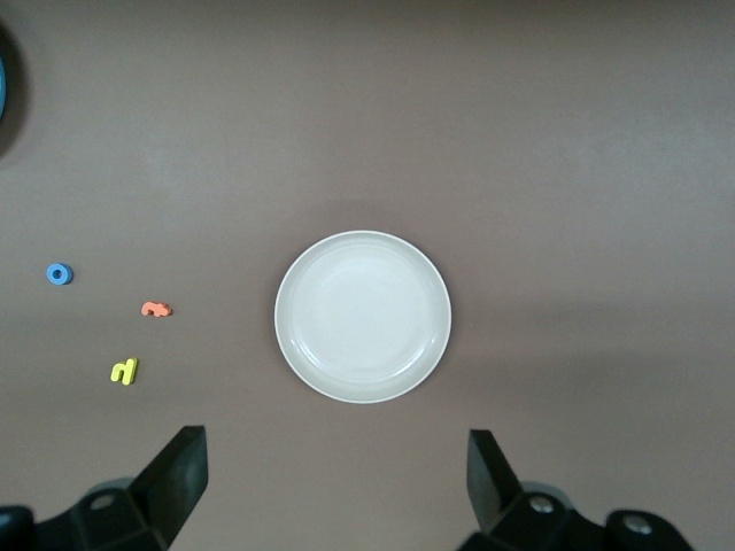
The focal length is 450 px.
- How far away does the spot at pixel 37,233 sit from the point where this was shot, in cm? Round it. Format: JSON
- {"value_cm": 52}
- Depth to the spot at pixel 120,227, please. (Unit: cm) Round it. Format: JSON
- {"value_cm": 52}
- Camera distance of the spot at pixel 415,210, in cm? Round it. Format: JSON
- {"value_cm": 51}
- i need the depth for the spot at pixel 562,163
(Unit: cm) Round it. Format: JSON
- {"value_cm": 50}
